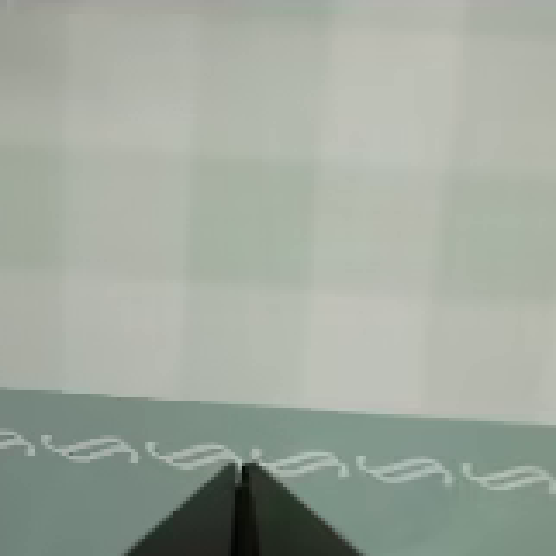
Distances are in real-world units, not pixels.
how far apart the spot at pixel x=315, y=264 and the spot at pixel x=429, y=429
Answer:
roughly 7.2 centimetres
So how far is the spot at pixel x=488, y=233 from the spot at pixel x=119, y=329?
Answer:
roughly 12.9 centimetres
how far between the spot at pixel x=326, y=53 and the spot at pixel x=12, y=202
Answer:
It's about 11.4 centimetres.
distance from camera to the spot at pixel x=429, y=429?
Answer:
Around 28.0 centimetres.
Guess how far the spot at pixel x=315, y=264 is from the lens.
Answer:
Estimated at 27.0 centimetres.
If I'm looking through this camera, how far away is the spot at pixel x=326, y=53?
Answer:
25.8 centimetres.
